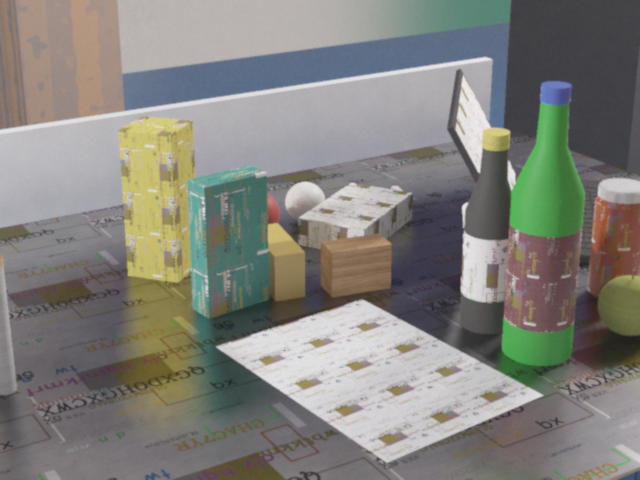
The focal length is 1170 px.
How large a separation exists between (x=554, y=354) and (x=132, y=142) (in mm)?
560

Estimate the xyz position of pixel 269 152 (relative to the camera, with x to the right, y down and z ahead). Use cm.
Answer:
(-8.4, -14.6, 195.1)

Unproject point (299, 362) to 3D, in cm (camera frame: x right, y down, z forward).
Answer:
(-2.2, 13.3, 127.4)

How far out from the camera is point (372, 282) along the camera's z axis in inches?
56.92

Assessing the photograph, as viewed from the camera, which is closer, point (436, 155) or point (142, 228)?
point (142, 228)

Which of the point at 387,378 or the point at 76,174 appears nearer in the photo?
the point at 387,378

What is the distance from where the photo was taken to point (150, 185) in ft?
4.706

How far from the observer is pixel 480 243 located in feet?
4.268

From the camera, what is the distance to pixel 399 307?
140.5 cm

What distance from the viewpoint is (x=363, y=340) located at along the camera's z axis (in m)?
1.323

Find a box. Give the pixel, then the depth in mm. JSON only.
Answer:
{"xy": [355, 215], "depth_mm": 1584}

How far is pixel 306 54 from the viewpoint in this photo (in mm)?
6486

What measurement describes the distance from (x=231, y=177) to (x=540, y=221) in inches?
14.22

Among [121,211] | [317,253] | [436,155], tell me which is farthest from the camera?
[436,155]

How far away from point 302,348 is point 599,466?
1.202 ft

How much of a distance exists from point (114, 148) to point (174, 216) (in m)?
0.403

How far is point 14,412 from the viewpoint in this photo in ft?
3.855

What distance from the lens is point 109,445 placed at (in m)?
1.117
